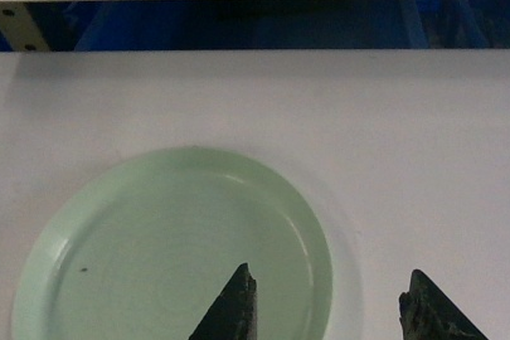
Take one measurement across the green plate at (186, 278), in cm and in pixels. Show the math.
True size ≈ 18.8 cm
Opposite edges: (12, 339), (323, 231)
Apparent size = √((323 - 12)² + (339 - 231)²) = 329 px
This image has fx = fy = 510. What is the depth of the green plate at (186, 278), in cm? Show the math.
Depth = focal length × true size / apparent size = 510 × 18.8 / 329 = 29.1 cm
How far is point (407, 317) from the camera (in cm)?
9.5
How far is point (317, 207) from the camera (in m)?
0.326
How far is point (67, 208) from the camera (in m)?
0.328
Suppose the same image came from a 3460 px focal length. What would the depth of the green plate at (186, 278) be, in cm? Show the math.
Depth = focal length × true size / apparent size = 3460 × 18.8 / 329 = 197.7 cm
